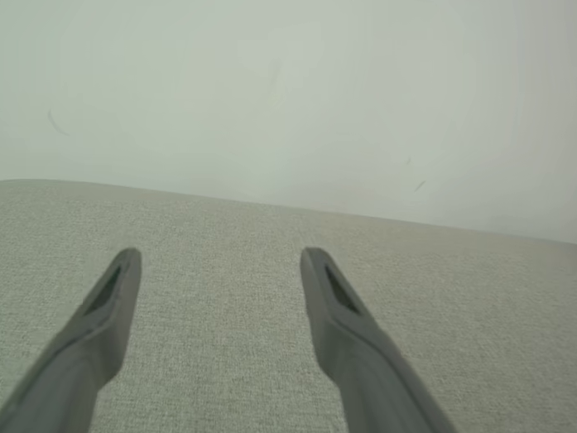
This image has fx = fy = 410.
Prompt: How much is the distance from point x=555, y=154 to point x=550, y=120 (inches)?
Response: 2.3 inches

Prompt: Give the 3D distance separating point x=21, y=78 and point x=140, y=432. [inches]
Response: 21.1 inches

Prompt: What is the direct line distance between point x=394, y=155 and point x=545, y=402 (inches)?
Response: 17.2 inches

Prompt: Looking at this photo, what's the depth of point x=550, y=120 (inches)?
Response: 26.3 inches

